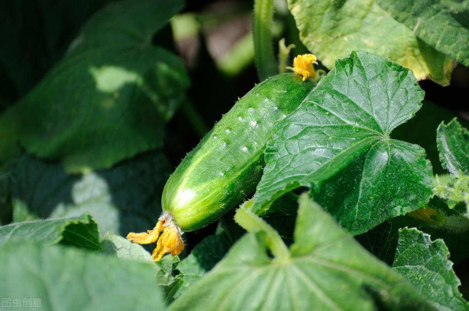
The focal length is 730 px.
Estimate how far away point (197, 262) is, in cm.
42.4
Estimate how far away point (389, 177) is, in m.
0.362
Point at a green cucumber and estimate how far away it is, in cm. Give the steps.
Position in the image: (230, 154)
Opposite edges: (175, 222), (296, 74)
Span in pixels = √((296 − 175)² + (222 − 74)²) = 191 px
Real span ≈ 10.4 cm
Depth = focal length × real span / span in pixels = 730 × 10.4 / 191 = 39.7 cm
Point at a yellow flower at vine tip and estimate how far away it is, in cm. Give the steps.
Position in the image: (162, 239)
Opposite edges: (127, 238), (182, 238)
Span in pixels = 182 − 127 = 55 px
Real span ≈ 2.9 cm
Depth = focal length × real span / span in pixels = 730 × 2.9 / 55 = 38.5 cm
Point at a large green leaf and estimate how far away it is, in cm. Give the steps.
Position in the image: (351, 146)
Opposite edges: (317, 199), (400, 66)
Span in pixels = √((400 − 317)² + (199 − 66)²) = 157 px
Real span ≈ 7.8 cm
Depth = focal length × real span / span in pixels = 730 × 7.8 / 157 = 36.3 cm
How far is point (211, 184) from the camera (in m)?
0.391
